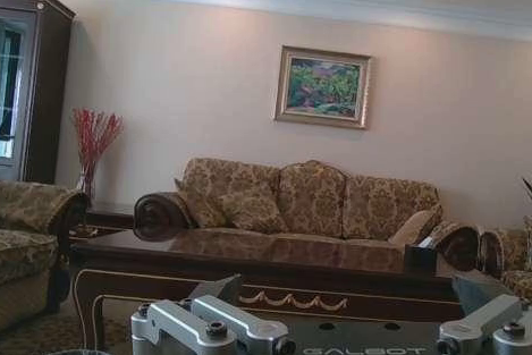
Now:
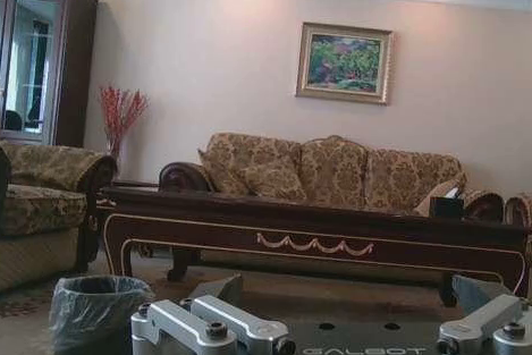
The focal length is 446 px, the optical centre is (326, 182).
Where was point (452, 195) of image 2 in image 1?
[426, 244]
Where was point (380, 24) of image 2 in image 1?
[359, 49]
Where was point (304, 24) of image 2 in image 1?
[283, 48]
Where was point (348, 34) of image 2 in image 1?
[327, 58]
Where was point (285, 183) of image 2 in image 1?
[262, 211]
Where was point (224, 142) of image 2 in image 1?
[201, 168]
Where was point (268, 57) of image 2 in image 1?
[246, 80]
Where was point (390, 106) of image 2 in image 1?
[369, 130]
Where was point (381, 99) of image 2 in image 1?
[360, 124]
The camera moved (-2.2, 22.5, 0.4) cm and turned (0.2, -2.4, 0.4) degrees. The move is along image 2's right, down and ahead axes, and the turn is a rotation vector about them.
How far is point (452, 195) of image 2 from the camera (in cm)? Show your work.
In image 1: (426, 244)
Lens distortion: small
Corrected for the turn = (426, 244) rotated by (-0.2, 2.4, -0.4) degrees = (446, 245)
Shift in y = 245 - 195 = 50 px
Pixels from centre = 245 - 182 = 63 px
Depth = (focal length * move down - pixels from centre * move ahead) / shift = (446 * 22.5 - 63 * 0.4) / 50 = (10035 - 25.2) / 50 = 10009.8 / 50 = 200.2 cm
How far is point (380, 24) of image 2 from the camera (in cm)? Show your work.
In image 1: (359, 49)
Lens distortion: small
Corrected for the turn = (359, 49) rotated by (-0.2, 2.4, -0.4) degrees = (377, 50)
Shift in y = 50 - 24 = 26 px
Pixels from centre = 50 - 182 = -132 px
Depth = (focal length * move down - pixels from centre * move ahead) / shift = (446 * 22.5 - (-132) * 0.4) / 26 = (10035 - (-52.8)) / 26 = 10087.8 / 26 = 388.0 cm
